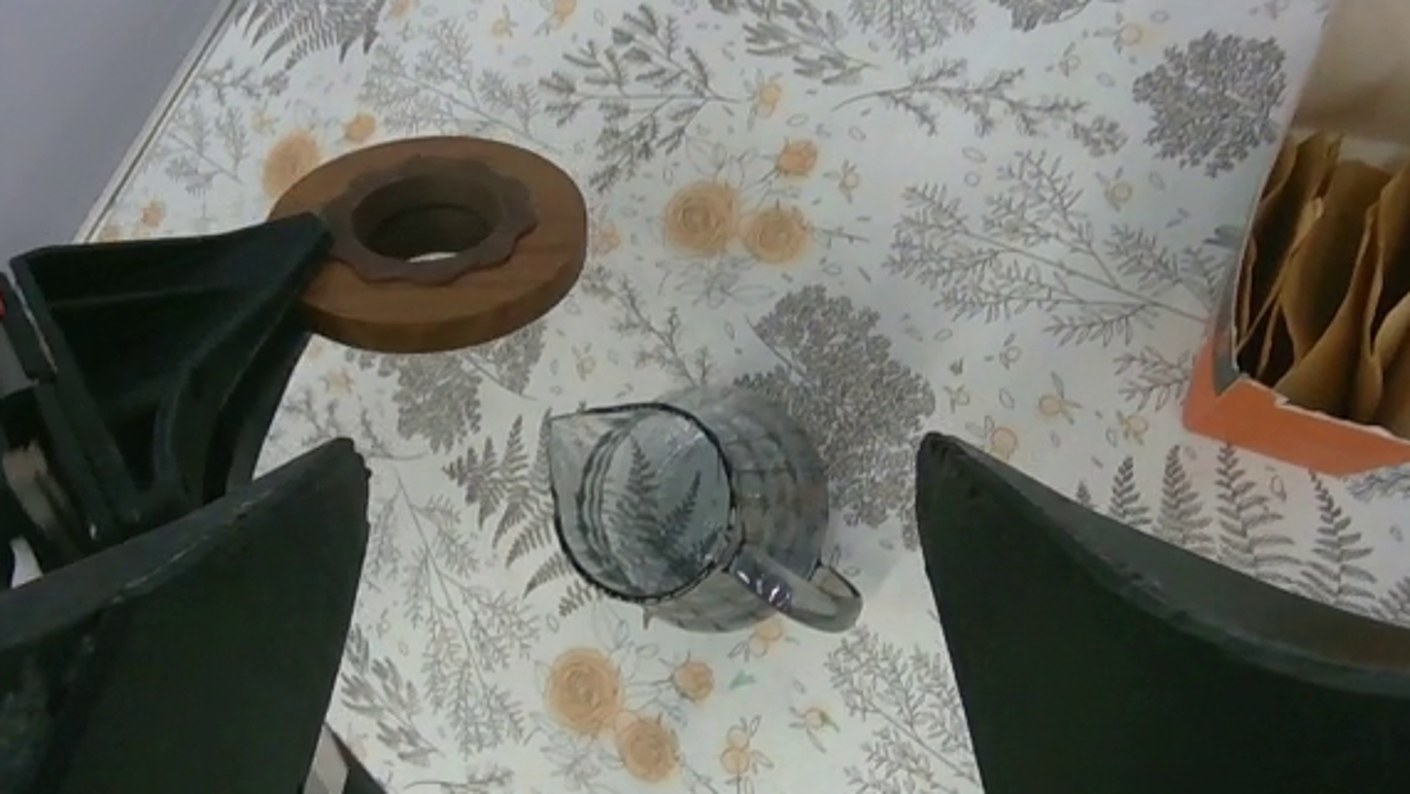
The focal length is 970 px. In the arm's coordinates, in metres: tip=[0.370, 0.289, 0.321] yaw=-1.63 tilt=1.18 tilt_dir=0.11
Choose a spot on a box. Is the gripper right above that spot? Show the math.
Box: at (1366, 90)
Spot straight below the gripper: (918, 553)
Gap right in the picture ~ 0.164 m
Gap up in the picture ~ 0.133 m
Picture right, in the arm's axes = (cos(yaw), sin(yaw)) = (cos(-1.63), sin(-1.63)) = (-0.059, -0.998)
Picture up, in the arm's axes = (-sin(yaw), cos(yaw)) = (0.998, -0.059)
Move = gap right * picture right + gap up * picture up = 0.164 * (-0.059, -0.998) + 0.133 * (0.998, -0.059) = (0.123, -0.172) m
New position = tip + move = (0.370, 0.289) + (0.123, -0.172) = (0.493, 0.117) m
Distance to move = sqrt(0.123**2 + (-0.172)**2) = 0.211 m
Lined up (within 0.02 m)? 0.211 >= 0.02, so no
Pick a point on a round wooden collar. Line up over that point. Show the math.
Round wooden collar: at (431, 278)
Spot straight below the gripper: (918, 553)
Gap right in the picture ~ -0.099 m
Gap up in the picture ~ 0.070 m
Picture right, in the arm's axes = (cos(yaw), sin(yaw)) = (cos(-1.63), sin(-1.63)) = (-0.059, -0.998)
Picture up, in the arm's axes = (-sin(yaw), cos(yaw)) = (0.998, -0.059)
Move = gap right * picture right + gap up * picture up = -0.099 * (-0.059, -0.998) + 0.070 * (0.998, -0.059) = (0.076, 0.095) m
New position = tip + move = (0.370, 0.289) + (0.076, 0.095) = (0.446, 0.384) m
Distance to move = sqrt(0.076**2 + 0.095**2) = 0.122 m
Lined up before the move (within 0.02 m)? 0.122 >= 0.02, so no
